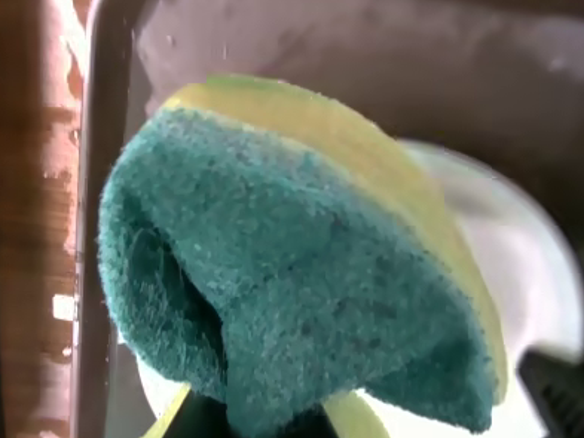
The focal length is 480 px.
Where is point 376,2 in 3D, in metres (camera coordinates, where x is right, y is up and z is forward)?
(0.031, 0.081, 0.181)

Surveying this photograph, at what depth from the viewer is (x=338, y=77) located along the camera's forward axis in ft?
0.624

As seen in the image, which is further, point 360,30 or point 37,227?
point 37,227

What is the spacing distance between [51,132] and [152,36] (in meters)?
0.061

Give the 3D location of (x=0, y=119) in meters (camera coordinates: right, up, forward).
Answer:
(-0.124, 0.042, 0.195)

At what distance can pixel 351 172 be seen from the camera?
6.8 centimetres

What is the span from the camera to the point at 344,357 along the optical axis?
0.232ft

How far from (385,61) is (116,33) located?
0.340 ft

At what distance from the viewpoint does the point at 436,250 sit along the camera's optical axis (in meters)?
0.070

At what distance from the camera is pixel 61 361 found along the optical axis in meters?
0.235

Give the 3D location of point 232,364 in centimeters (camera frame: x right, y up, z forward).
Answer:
(-0.9, -2.2, 7.2)

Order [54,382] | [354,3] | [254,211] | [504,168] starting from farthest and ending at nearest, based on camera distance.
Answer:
[54,382], [504,168], [354,3], [254,211]

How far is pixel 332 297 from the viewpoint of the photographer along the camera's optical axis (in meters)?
0.069

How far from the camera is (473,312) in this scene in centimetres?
7.0

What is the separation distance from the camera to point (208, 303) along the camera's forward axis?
75mm

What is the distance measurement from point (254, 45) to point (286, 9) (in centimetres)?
1.8

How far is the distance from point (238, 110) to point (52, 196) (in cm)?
16.7

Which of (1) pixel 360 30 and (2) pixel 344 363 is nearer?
(2) pixel 344 363

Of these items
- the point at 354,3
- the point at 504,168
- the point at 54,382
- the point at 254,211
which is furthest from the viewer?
the point at 54,382

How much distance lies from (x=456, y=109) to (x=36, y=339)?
0.723ft

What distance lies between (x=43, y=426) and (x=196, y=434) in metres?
0.236

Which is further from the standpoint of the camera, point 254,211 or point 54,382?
point 54,382

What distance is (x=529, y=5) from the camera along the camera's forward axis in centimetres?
18.1
